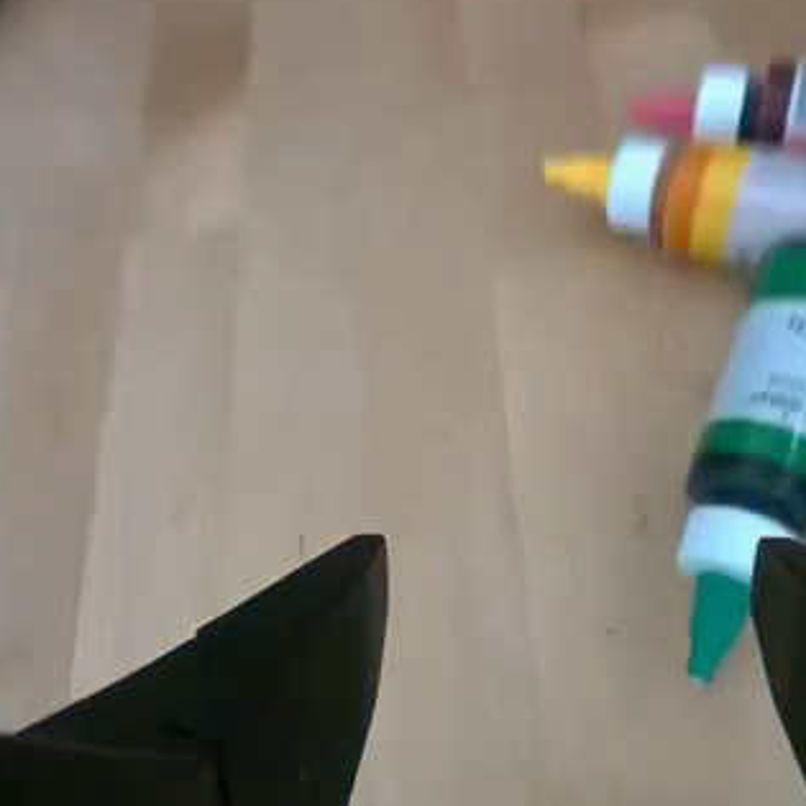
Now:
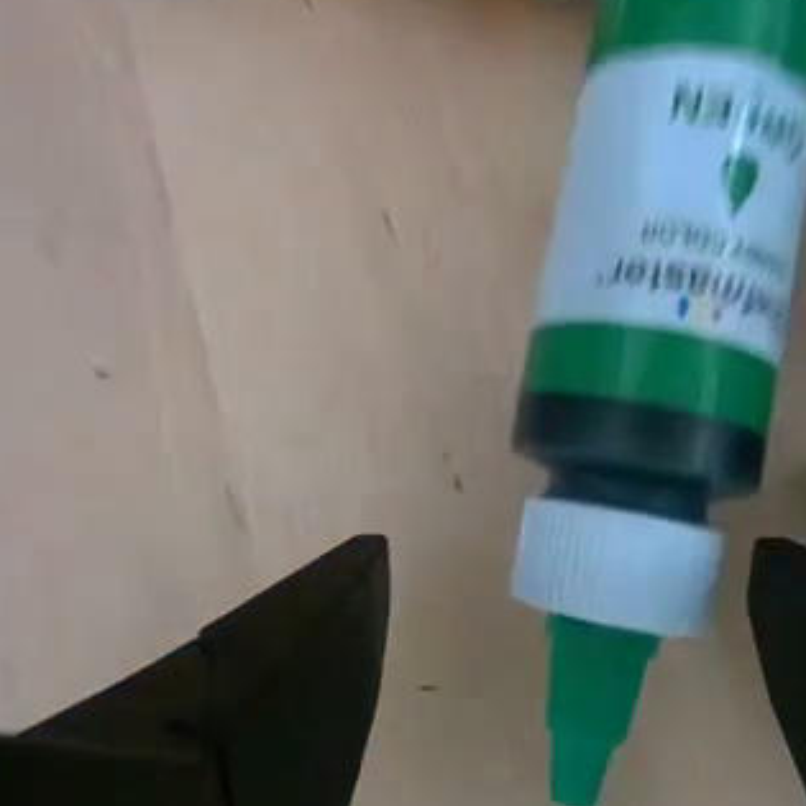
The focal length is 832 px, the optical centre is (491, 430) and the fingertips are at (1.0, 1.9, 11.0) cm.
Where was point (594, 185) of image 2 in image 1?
[744, 351]
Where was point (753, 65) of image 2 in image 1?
out of view
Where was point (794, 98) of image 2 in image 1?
out of view
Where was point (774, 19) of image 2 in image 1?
out of view
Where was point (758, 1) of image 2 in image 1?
out of view
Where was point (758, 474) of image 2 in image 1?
out of view
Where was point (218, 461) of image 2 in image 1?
[505, 492]
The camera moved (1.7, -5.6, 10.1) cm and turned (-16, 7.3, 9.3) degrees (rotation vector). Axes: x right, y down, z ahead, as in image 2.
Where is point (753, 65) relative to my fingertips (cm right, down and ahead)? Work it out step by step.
Match in image 1: out of view, so can't triangulate
Depth: about 10.7 cm
Right of the camera = (x - centre x) * depth / focal length = (753 - 491) * 10.7 / 832 = 3.4 cm
Down from the camera = (y - centre y) * depth / focal length = (65 - 430) * 10.7 / 832 = -4.7 cm
From the fingertips = (right, down, depth) - fingertips = (3.4, -4.7, 10.7) - (1.0, 1.9, 11.0) = (2.4, -6.6, -0.3) cm
If I closed now, would that point be between the fingertips? no
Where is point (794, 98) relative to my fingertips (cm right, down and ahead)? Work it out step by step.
Match in image 1: out of view, so can't triangulate
Depth: about 10.9 cm
Right of the camera = (x - centre x) * depth / focal length = (794 - 491) * 10.9 / 832 = 4.0 cm
Down from the camera = (y - centre y) * depth / focal length = (98 - 430) * 10.9 / 832 = -4.3 cm
From the fingertips = (right, down, depth) - fingertips = (4.0, -4.3, 10.9) - (1.0, 1.9, 11.0) = (3.0, -6.2, -0.1) cm
If I closed now, would that point be between the fingertips? no
